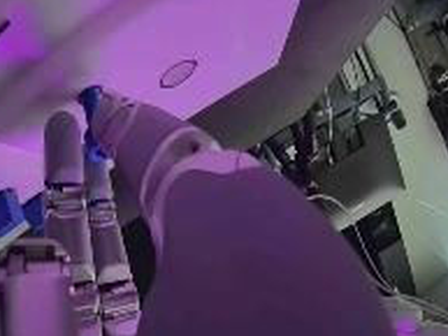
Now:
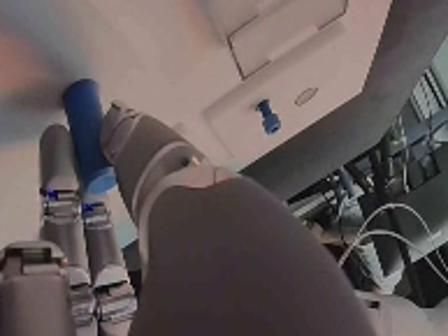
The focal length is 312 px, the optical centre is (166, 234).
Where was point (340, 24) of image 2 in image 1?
out of view
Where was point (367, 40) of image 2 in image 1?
out of view
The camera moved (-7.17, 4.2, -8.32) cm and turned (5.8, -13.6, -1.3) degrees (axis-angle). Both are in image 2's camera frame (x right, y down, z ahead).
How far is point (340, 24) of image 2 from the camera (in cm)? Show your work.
Same point in image 1: out of view, so can't triangulate
Depth ≈ 17.5 cm
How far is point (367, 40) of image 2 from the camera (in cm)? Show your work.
Same point in image 1: out of view, so can't triangulate
Depth ≈ 21.1 cm
